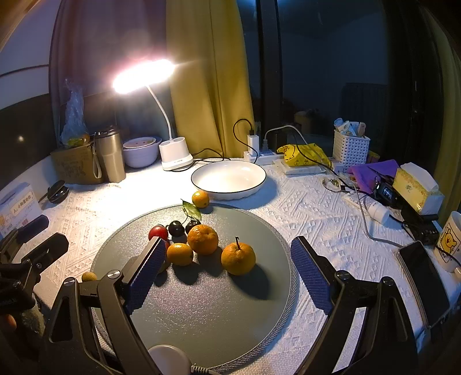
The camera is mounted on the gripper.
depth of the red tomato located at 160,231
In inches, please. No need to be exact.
approximately 10 inches

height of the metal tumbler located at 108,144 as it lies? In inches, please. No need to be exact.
approximately 6 inches

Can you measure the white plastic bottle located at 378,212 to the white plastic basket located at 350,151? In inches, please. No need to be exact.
approximately 9 inches

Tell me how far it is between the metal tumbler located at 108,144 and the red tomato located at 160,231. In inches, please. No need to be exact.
approximately 13 inches

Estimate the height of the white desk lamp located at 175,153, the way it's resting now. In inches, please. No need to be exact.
approximately 12 inches

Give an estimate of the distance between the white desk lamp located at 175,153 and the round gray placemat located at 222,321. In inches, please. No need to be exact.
approximately 20 inches

